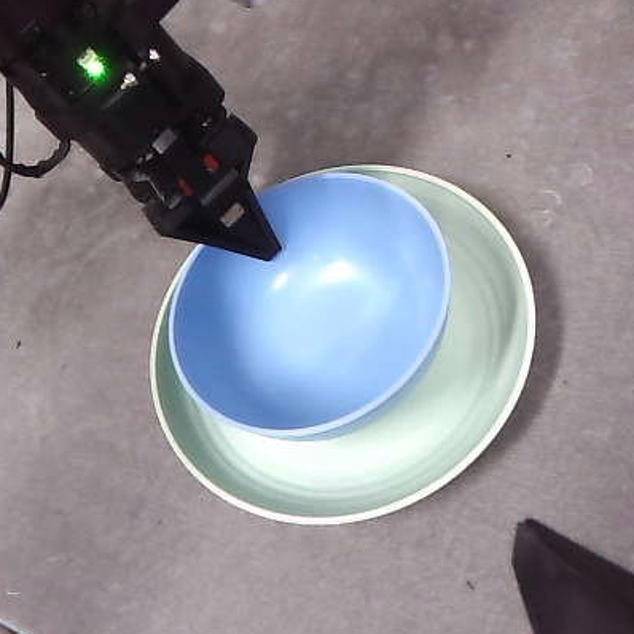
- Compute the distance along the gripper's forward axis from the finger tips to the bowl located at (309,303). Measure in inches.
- Around 11 inches to go.
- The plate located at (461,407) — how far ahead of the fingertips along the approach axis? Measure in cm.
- About 21 centimeters along the axis.
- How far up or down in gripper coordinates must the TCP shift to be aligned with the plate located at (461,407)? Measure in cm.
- Move the gripper 7 centimeters down.
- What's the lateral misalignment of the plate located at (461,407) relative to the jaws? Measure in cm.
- About 10 centimeters to the right, I think.
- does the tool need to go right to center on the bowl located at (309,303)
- yep
